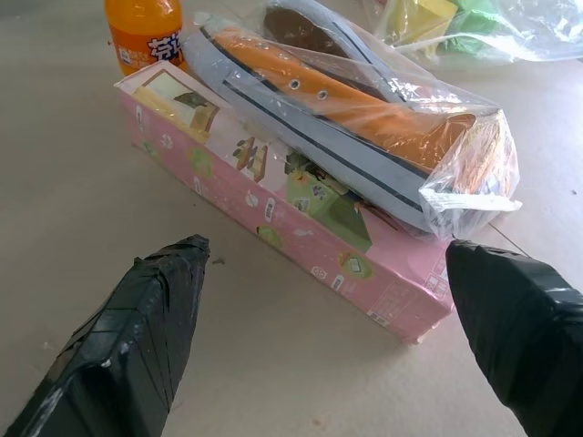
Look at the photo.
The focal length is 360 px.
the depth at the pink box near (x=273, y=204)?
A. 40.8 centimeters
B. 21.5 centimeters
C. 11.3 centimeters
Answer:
B. 21.5 centimeters
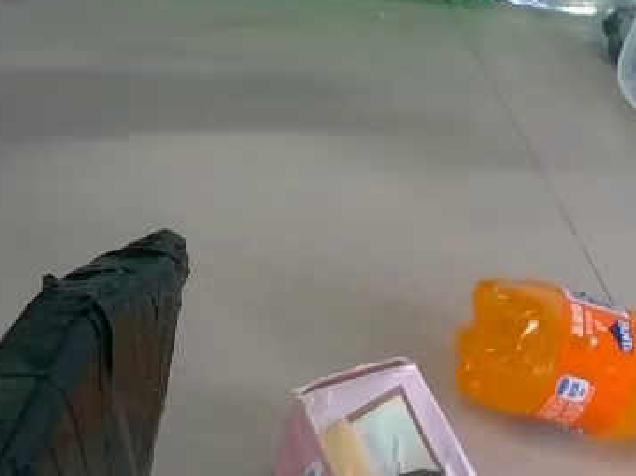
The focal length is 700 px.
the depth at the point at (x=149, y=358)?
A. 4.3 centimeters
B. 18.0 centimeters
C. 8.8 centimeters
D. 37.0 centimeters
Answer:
C. 8.8 centimeters
